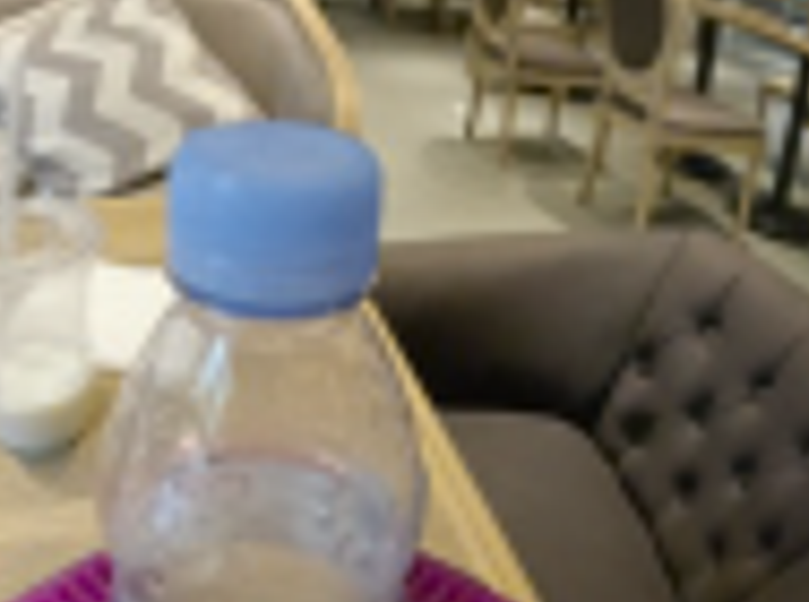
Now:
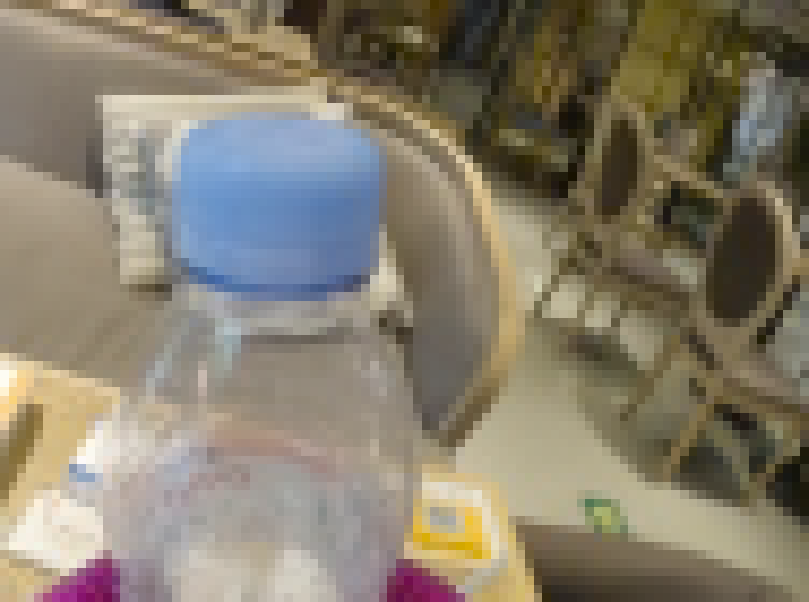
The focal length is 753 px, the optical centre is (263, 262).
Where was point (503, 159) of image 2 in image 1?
[405, 19]
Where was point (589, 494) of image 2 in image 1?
hidden
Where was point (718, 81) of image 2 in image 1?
out of view
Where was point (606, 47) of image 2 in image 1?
out of view
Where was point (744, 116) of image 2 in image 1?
out of view
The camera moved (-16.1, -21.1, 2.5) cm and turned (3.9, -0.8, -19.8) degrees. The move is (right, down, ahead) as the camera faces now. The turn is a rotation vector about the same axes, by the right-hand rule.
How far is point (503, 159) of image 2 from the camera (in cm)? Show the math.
Match in image 1: (405, 19)
Lens distortion: too large to triangulate
Depth ≈ 570.8 cm
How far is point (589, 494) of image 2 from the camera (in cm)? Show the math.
Match in image 1: hidden, so can't triangulate
Depth ≈ 199.4 cm
